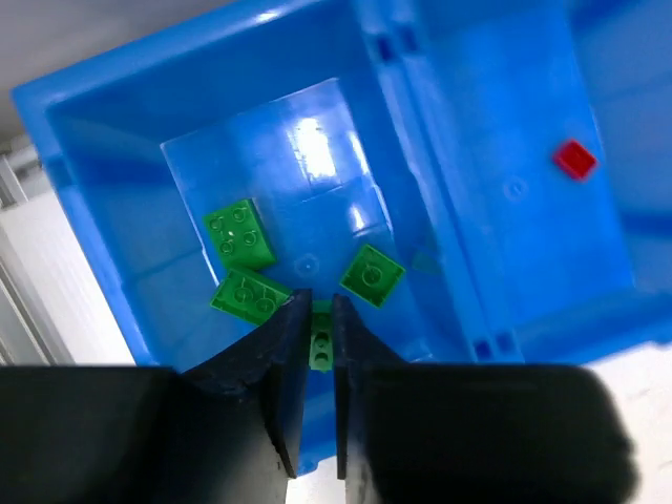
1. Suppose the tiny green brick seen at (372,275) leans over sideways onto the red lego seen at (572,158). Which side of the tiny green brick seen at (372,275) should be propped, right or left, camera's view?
right
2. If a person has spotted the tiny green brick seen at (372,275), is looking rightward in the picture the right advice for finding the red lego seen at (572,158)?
yes
